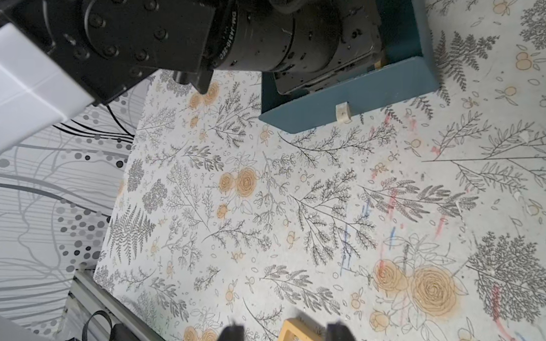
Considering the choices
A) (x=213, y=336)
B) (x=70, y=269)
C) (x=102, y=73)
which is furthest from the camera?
(x=70, y=269)

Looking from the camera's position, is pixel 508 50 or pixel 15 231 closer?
pixel 508 50

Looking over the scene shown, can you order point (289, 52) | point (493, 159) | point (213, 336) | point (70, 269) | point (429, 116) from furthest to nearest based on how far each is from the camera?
point (70, 269)
point (213, 336)
point (429, 116)
point (493, 159)
point (289, 52)

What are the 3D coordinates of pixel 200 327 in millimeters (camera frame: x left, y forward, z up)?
(97, 467, -197)

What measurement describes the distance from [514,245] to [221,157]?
0.378m

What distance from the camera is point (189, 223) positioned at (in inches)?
20.88

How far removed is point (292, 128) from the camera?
0.410 metres

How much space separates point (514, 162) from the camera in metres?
0.274

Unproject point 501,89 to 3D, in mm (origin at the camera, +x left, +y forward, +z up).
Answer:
(-205, 290, 68)

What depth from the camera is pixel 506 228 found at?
26.9 centimetres

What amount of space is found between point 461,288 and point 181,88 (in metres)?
0.537

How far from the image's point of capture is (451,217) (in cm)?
29.7

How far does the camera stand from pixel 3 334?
12.21 inches

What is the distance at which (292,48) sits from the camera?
24.9 centimetres

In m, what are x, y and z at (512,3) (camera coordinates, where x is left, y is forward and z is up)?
(-0.224, 0.296, 0.145)

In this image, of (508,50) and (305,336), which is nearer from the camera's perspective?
(508,50)

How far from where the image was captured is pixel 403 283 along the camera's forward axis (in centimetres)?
31.2

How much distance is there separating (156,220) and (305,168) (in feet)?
1.022

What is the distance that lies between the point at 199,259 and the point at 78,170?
38.5 cm

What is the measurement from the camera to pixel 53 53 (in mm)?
164

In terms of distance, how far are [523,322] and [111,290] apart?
2.031ft

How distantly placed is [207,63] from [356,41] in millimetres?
136
